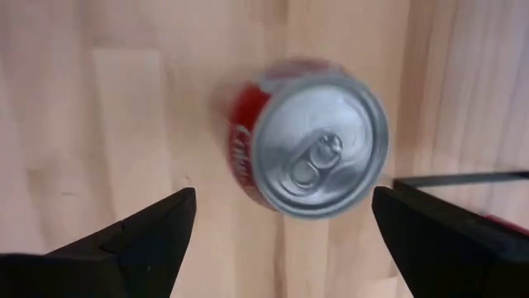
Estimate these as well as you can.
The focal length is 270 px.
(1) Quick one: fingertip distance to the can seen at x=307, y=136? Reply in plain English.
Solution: The can seen at x=307, y=136 sits 2.8 centimetres from the gripper's fingertips.
